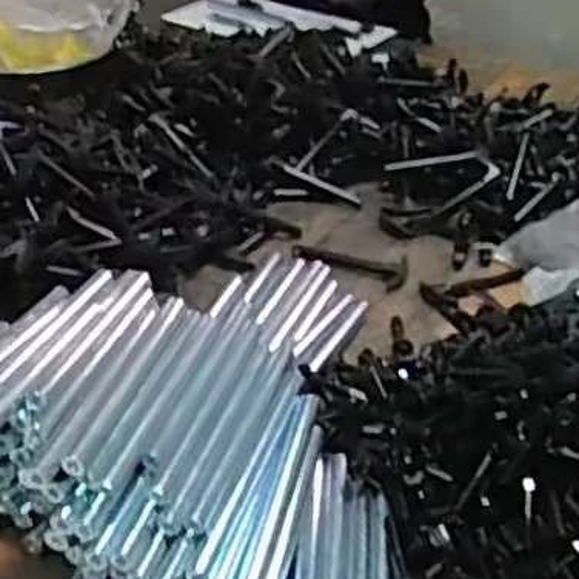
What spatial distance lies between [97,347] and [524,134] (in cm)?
75.9

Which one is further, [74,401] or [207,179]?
[207,179]

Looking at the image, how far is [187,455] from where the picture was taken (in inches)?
23.74

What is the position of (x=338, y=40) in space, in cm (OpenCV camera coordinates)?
(9.4, -48.5, 187.5)

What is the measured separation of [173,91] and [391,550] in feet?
2.631

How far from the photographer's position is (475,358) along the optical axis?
673mm

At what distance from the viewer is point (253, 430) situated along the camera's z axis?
0.631m

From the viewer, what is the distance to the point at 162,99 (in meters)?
1.226

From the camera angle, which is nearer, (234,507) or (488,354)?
(234,507)

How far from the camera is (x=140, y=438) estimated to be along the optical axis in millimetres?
603

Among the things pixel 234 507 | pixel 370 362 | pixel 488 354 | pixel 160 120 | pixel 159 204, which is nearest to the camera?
pixel 234 507

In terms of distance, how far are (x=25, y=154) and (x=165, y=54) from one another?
392mm

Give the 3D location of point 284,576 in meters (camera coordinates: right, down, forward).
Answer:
(-0.003, 0.174, 0.581)

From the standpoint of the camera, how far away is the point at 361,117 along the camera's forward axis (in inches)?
48.19

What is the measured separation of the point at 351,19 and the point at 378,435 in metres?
1.450

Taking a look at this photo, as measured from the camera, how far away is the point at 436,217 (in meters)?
1.119

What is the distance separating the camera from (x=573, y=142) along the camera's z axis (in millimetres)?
1218

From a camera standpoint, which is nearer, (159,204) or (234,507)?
(234,507)

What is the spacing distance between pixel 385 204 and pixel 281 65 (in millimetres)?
264

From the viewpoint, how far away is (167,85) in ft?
4.136

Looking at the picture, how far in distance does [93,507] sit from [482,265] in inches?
23.12

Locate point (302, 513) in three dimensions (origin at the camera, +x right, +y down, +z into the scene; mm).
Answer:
(8, 144, 617)

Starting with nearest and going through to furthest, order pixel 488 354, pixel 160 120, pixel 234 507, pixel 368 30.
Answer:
pixel 234 507, pixel 488 354, pixel 160 120, pixel 368 30
